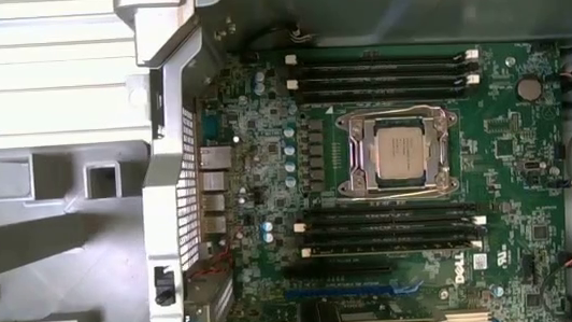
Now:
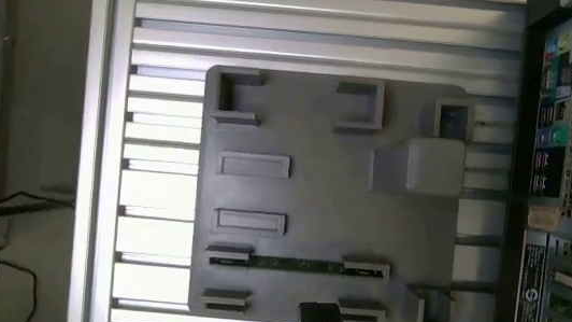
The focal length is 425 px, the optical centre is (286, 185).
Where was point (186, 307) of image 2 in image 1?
out of view
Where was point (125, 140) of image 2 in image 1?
out of view
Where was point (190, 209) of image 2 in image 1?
out of view
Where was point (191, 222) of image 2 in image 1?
out of view
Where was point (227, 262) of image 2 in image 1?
out of view
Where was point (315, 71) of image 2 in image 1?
[7, 146]
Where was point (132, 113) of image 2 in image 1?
out of view
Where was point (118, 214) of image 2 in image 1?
out of view
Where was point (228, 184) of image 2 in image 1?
out of view
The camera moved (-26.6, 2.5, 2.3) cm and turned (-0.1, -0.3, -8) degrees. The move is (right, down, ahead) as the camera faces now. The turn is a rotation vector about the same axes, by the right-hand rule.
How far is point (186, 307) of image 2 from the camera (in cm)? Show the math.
Same point in image 1: out of view, so can't triangulate
Depth ≈ 36.1 cm
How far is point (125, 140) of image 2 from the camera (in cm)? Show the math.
Same point in image 1: out of view, so can't triangulate
Depth ≈ 36.2 cm
